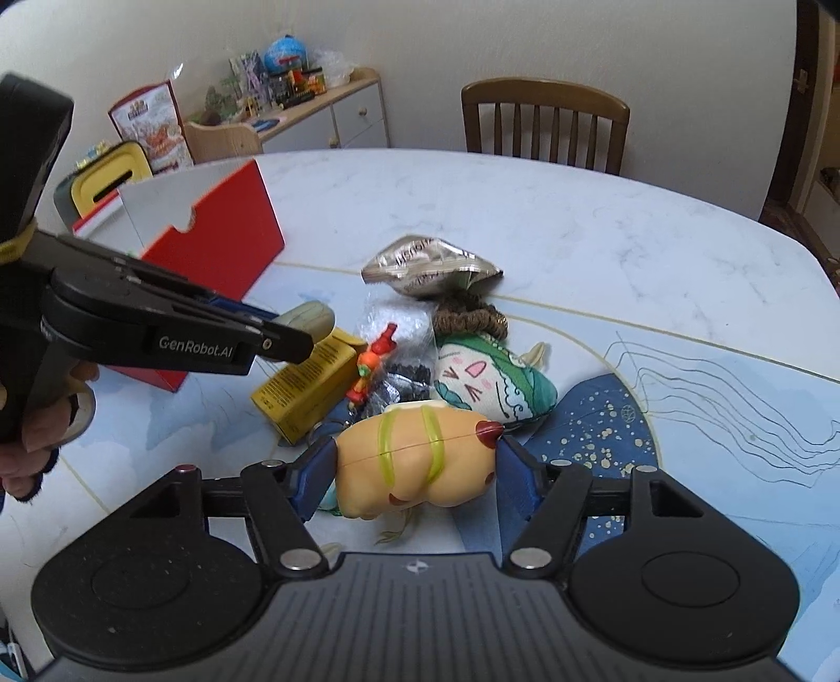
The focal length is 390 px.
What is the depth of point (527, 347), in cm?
27.8
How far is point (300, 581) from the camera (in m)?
0.05
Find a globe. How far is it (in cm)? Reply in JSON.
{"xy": [285, 53], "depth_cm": 89.5}
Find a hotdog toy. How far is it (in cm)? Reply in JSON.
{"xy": [415, 462], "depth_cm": 13.3}
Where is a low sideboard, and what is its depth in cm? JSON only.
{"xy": [336, 113], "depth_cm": 88.0}
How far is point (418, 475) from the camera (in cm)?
13.3
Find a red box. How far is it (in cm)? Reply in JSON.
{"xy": [221, 226], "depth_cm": 30.6}
